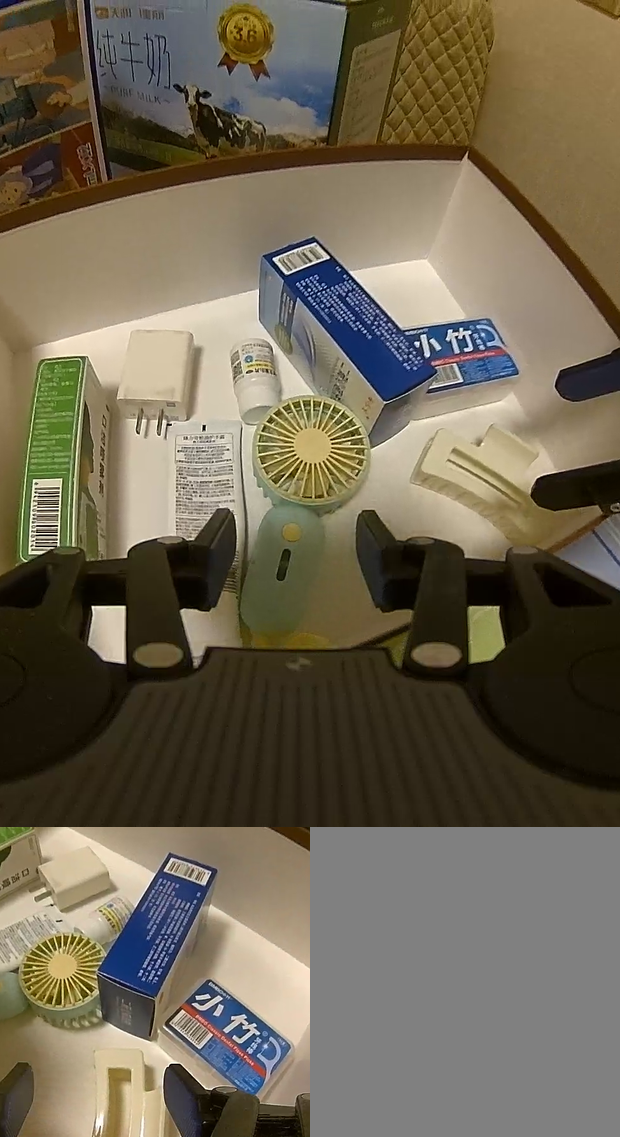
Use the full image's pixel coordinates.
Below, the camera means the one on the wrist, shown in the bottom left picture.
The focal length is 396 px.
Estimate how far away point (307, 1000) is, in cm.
28.5
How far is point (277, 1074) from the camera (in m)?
0.232
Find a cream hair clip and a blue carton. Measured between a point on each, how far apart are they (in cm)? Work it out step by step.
Cream hair clip: pixel (124, 1109), depth: about 25.1 cm
Blue carton: pixel (153, 940), depth: about 24.3 cm
Gap across the image: about 11.1 cm
Depth gap = 25.1 - 24.3 = 0.8 cm
Straight-line distance = sqrt(gap across the image^2 + depth gap^2) = sqrt(11.1^2 + 0.8^2) = 11.1 cm
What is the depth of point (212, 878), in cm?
26.8
